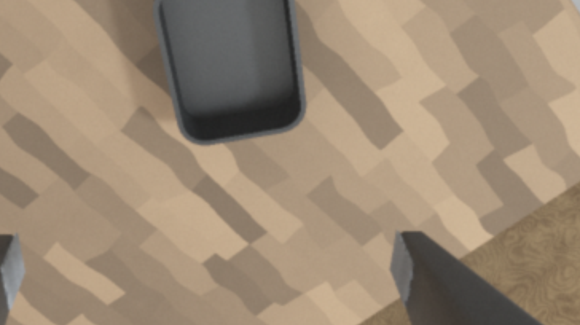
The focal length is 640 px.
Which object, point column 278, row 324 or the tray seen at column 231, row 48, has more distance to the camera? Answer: In terms of distance to the camera, between point column 278, row 324 and the tray seen at column 231, row 48 the larger belongs to point column 278, row 324.
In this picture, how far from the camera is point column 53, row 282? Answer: The distance from the camera to point column 53, row 282 is 19.2 in.
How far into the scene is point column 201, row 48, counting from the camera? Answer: Looking through the camera, point column 201, row 48 is about 16.2 in away.
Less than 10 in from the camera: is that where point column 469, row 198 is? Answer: No
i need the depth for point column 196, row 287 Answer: The distance from the camera to point column 196, row 287 is 20.0 in.
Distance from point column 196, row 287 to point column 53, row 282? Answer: As the crow flies, point column 53, row 282 to point column 196, row 287 is 4.5 in.
